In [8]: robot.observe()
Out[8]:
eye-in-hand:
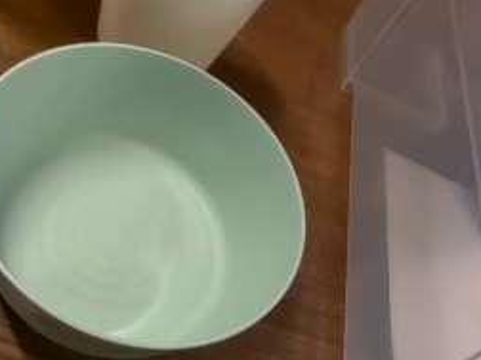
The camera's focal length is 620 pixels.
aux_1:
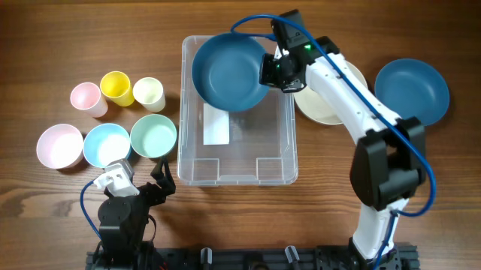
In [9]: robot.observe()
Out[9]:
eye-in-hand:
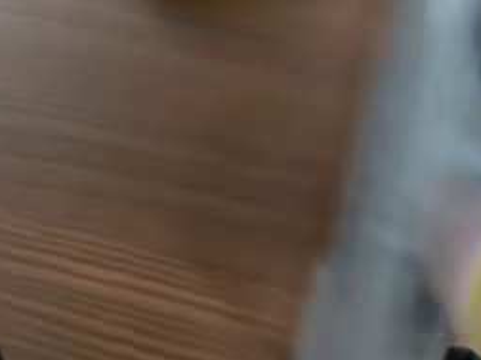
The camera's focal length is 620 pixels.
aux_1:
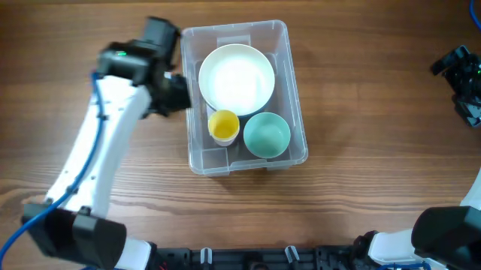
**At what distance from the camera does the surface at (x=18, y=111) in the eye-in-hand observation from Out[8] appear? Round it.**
About 8 inches.

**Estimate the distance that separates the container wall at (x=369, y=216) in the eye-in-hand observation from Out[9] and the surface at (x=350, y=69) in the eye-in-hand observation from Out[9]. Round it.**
Roughly 3 inches in a straight line.

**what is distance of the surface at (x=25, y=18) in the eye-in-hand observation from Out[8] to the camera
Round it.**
Estimated at 11 inches.

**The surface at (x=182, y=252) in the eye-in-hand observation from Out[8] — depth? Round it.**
The depth is 10 inches.

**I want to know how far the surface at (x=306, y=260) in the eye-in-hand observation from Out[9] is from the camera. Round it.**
That's 12 inches.

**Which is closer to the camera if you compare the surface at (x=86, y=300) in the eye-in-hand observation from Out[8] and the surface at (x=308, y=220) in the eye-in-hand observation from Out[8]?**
The nearer one is the surface at (x=86, y=300) in the eye-in-hand observation from Out[8].

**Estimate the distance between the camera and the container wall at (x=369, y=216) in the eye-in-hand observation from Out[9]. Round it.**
12 inches from the camera.

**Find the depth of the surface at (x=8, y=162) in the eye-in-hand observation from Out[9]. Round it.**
Estimated at 12 inches.

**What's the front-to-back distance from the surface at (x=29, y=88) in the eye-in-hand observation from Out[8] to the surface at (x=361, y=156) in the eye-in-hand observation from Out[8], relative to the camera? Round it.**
Roughly 4 inches.

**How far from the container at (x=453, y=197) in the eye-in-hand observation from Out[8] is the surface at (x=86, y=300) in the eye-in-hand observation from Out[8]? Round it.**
Estimated: 5 inches.

